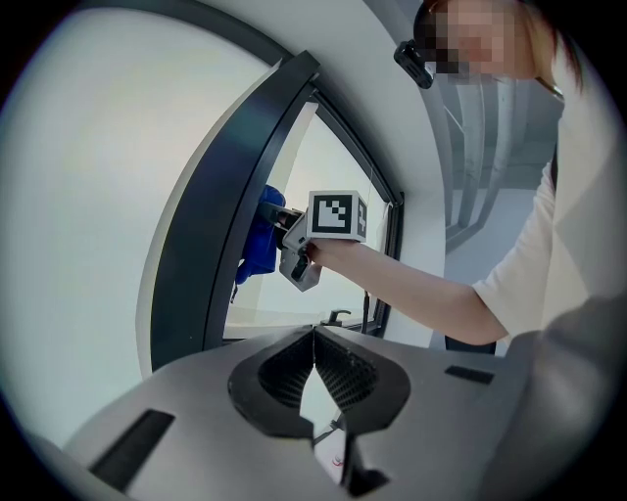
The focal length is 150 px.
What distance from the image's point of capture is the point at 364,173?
69.3cm

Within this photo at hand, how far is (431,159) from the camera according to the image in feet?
1.802

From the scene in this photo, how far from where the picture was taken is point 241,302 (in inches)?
12.49

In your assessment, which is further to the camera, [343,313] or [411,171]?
[411,171]

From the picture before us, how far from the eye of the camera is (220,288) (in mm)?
212

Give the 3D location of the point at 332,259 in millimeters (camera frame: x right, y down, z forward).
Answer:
(28, 11, 205)

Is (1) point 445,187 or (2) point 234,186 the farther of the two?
(1) point 445,187

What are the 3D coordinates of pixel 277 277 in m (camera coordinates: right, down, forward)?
(-0.093, 0.069, 0.386)

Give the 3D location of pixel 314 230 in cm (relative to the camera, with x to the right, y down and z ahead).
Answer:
(0.3, -2.8, 18.9)

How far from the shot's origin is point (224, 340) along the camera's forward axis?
0.792 feet

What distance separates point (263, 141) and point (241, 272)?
0.783 ft

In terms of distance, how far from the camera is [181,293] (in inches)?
6.10

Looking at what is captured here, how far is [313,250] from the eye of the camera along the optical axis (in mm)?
220

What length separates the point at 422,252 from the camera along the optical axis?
72.9 centimetres

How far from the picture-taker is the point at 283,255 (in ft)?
0.781

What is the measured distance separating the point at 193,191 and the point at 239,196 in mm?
68

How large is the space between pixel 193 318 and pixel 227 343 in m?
0.113

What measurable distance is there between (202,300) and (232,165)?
20.6 cm

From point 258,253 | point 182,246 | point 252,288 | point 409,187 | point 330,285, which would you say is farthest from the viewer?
point 409,187

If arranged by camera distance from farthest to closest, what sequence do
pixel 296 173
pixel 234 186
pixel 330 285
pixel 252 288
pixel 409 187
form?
pixel 409 187 > pixel 330 285 > pixel 296 173 > pixel 252 288 > pixel 234 186

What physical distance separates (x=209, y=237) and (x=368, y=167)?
2.313 ft

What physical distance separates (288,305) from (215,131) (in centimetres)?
43.8

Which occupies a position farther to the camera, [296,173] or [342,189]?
[342,189]
